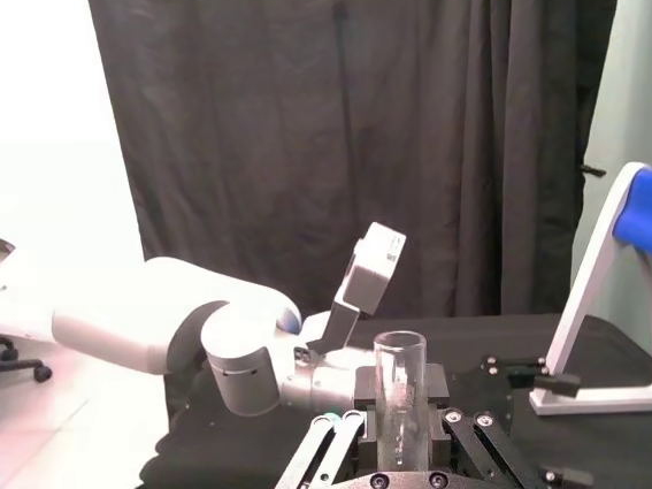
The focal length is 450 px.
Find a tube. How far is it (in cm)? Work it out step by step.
Pixel: (401, 387)
Edge pixels: (376, 402), (428, 401)
Apparent span = √((428 - 376)² + (402 - 401)²) = 52 px
Actual span ≈ 1.7 cm
Distance = focal length × actual span / apparent span = 450 × 1.7 / 52 = 14.7 cm
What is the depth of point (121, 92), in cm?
121.9
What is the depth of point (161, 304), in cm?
38.6
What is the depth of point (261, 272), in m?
1.29
